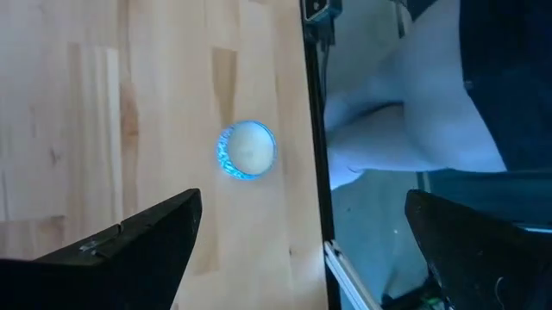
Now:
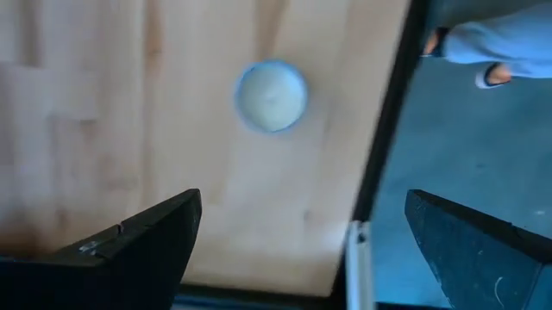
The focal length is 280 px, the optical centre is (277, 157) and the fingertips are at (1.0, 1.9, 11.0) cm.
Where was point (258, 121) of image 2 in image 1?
[244, 170]
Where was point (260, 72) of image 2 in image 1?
[239, 131]
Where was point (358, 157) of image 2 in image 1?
[312, 192]
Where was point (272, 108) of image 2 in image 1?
[251, 158]
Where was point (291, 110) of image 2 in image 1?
[266, 157]
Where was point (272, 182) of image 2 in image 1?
[256, 229]
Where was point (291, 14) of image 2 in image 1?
[241, 87]
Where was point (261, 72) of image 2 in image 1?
[239, 130]
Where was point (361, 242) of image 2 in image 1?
[338, 255]
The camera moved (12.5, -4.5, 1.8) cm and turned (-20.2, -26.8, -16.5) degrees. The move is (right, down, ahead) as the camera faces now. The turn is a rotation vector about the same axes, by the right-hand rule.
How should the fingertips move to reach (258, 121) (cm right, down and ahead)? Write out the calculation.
Same point in image 1: (244, 170)
Lens distortion: small
With the camera's turn undone = (244, 170) rotated by (20.2, 26.8, 16.5) degrees = (394, 75)
Shift in x = 394 − 258 = 136 px
Pixels from centre = 394 − 277 = 117 px
Depth = (focal length × move right − pixels from centre × move ahead) / shift = (280 × 12.5 − 117 × 1.8) / 136 = (3500 − 210.6) / 136 = 3289.4 / 136 = 24.2 cm
Right of the camera = (x − centre x) × depth / focal length = (258 − 277) × 24.2 / 280 = -1.6 cm
Down from the camera = (y − centre y) × depth / focal length = (121 − 157) × 24.2 / 280 = -3.1 cm
Offset = (right, down, depth) − fingertips = (-1.6, -3.1, 24.2) − (1.0, 1.9, 11.0) = (-2.6, -5.0, 13.2) cm
Between the fingers? no
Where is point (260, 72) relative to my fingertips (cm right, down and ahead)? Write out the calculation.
Same point in image 1: (239, 131)
Lens distortion: small
With the camera's turn undone = (239, 131) rotated by (20.2, 26.8, 16.5) degrees = (404, 27)
Shift in x = 404 − 260 = 144 px
Pixels from centre = 404 − 277 = 127 px
Depth = (focal length × move right − pixels from centre × move ahead) / shift = (280 × 12.5 − 127 × 1.8) / 144 = (3500 − 228.6) / 144 = 3271.4 / 144 = 22.7 cm
Right of the camera = (x − centre x) × depth / focal length = (260 − 277) × 22.7 / 280 = -1.4 cm
Down from the camera = (y − centre y) × depth / focal length = (72 − 157) × 22.7 / 280 = -6.9 cm
Offset = (right, down, depth) − fingertips = (-1.4, -6.9, 22.7) − (1.0, 1.9, 11.0) = (-2.4, -8.8, 11.7) cm
Between the fingers? no
